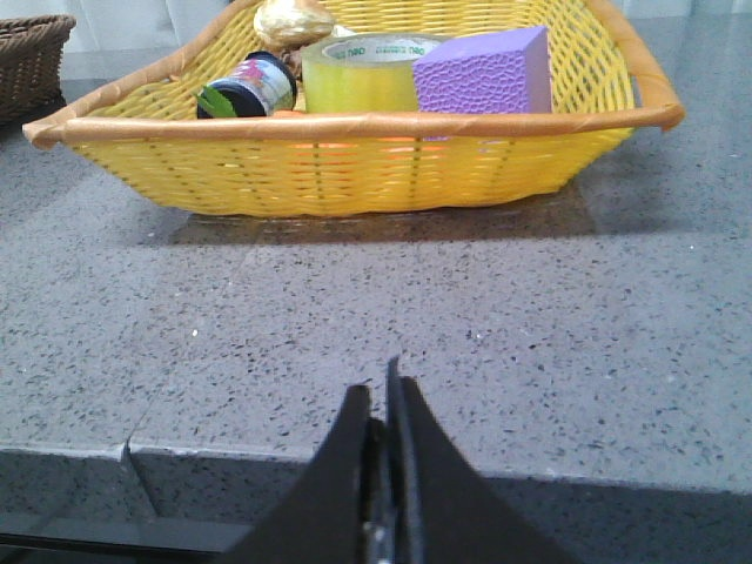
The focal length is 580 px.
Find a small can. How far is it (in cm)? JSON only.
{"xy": [260, 88], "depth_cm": 37.3}
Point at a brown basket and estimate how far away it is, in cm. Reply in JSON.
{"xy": [32, 41], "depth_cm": 50.2}
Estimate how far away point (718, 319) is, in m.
0.220
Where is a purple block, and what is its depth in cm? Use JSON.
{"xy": [491, 73], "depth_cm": 28.1}
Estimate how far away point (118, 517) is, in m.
0.207
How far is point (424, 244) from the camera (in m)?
0.284
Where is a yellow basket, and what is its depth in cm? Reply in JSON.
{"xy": [377, 161], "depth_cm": 26.4}
